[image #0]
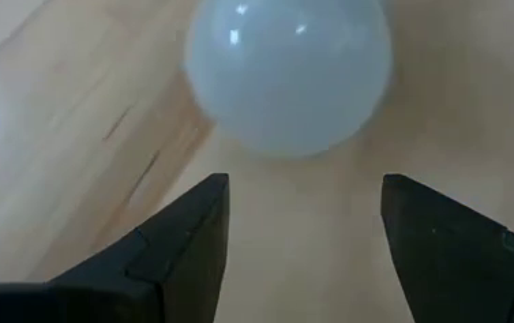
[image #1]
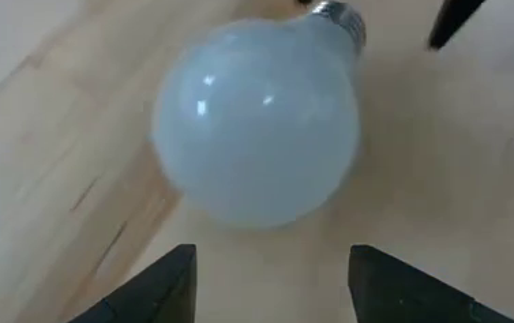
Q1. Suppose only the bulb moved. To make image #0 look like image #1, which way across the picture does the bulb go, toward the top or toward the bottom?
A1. toward the bottom

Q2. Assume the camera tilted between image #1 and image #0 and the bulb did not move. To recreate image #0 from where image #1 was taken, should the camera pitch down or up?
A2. down

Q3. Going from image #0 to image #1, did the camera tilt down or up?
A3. up

